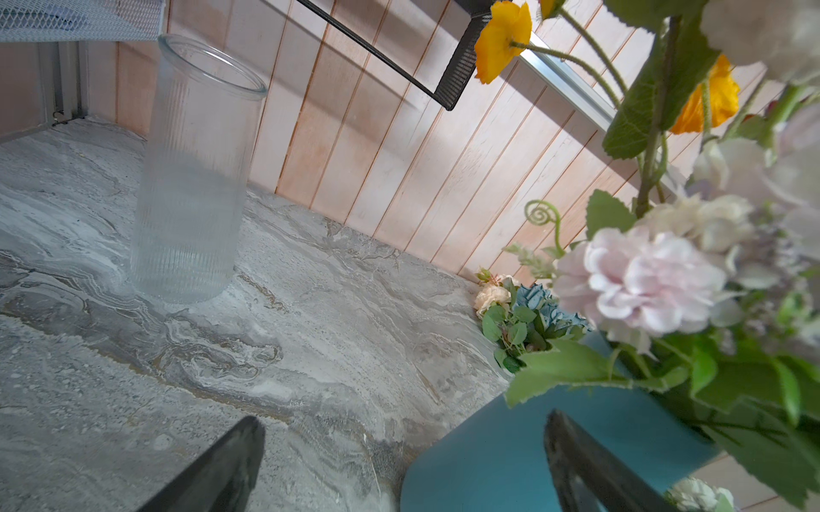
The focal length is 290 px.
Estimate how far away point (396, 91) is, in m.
0.472
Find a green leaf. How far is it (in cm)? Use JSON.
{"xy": [525, 315], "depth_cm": 52.5}
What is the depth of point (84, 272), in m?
0.256
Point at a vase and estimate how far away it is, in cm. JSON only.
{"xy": [209, 97], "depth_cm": 19.3}
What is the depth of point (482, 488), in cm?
18.8
